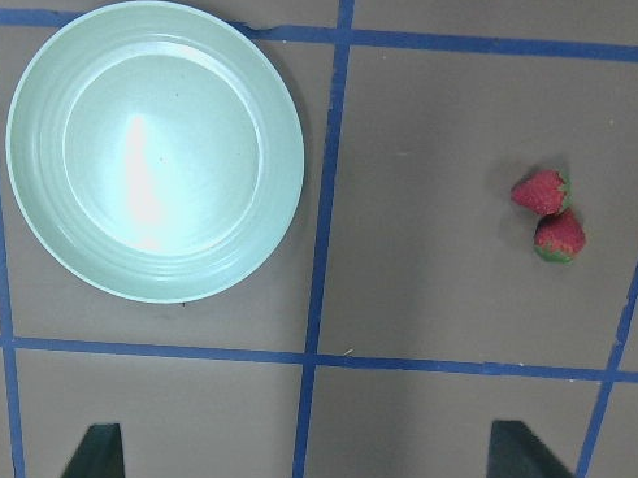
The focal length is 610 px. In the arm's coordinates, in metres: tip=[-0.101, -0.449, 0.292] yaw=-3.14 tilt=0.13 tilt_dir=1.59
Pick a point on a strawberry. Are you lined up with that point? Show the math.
Strawberry: pixel (543, 194)
Where the gripper would land: (285, 214)
Error right in the picture ≈ 0.172 m
Error up in the picture ≈ 0.012 m
Picture right, in the arm's axes = (cos(yaw), sin(yaw)) = (cos(-3.14), sin(-3.14)) = (-1.000, -0.002)
Picture up, in the arm's axes = (-sin(yaw), cos(yaw)) = (0.002, -1.000)
Move = error right × picture right + error up × picture up = 0.172 × (-1.000, -0.002) + 0.012 × (0.002, -1.000) = (-0.172, -0.012) m
Goal = tip + move = (-0.101, -0.449) + (-0.172, -0.012) = (-0.273, -0.461) m
Length of the move = √((-0.172)² + (-0.012)²) = 0.172 m
Lined up (within 0.02 m)? 0.172 ≥ 0.02, so no
